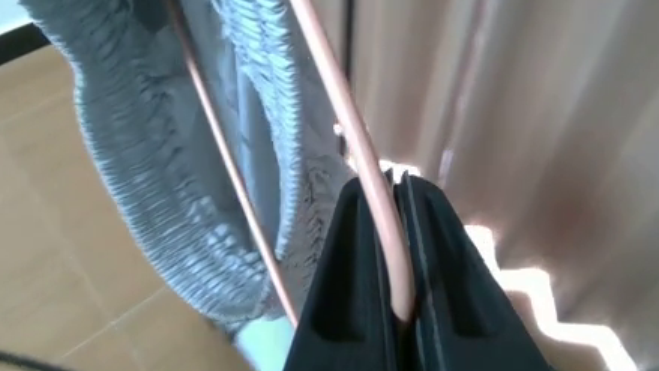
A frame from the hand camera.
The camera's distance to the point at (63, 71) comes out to 167.6 centimetres.
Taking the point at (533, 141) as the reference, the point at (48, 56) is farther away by 86.8 centimetres.
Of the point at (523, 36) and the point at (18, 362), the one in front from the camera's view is the point at (523, 36).
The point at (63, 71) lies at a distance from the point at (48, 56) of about 10.7 centimetres.
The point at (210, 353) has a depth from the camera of 110.0 centimetres.
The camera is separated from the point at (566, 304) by 103.6 centimetres.
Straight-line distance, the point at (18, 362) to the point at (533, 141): 119.7 centimetres.
